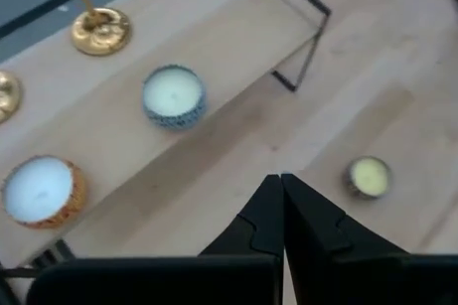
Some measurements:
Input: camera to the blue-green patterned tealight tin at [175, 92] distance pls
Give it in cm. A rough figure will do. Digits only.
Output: 31
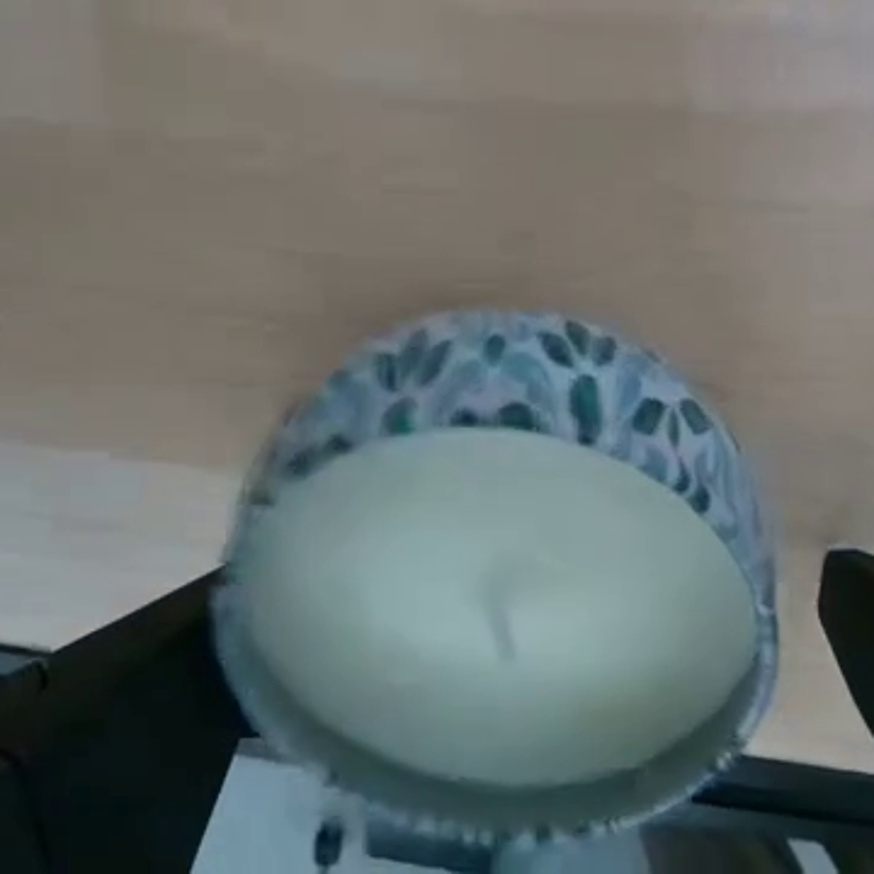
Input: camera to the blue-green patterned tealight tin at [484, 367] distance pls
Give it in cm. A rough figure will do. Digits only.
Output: 8
